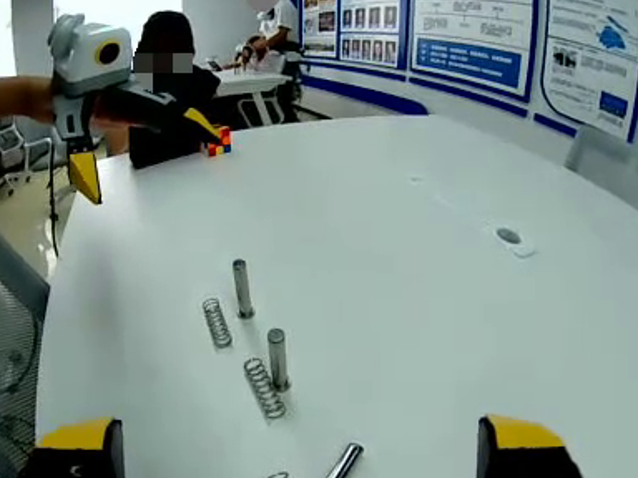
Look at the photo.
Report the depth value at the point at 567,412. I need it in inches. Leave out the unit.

8.5

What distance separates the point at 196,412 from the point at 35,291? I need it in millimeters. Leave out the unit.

282

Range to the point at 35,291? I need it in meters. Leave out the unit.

0.322

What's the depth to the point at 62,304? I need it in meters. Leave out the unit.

0.310

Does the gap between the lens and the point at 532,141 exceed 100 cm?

Yes

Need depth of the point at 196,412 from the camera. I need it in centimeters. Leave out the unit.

22.4

